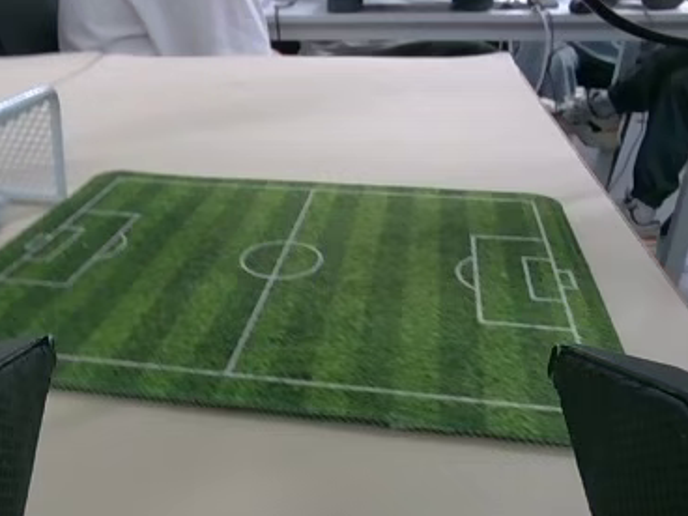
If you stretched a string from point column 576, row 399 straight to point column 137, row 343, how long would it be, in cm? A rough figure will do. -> 17 cm
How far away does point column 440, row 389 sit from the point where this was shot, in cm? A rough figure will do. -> 22 cm
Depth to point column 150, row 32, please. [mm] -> 1231 mm
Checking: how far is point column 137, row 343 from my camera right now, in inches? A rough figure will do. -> 9 in
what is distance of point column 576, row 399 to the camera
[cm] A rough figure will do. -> 10 cm
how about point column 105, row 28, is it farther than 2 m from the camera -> no
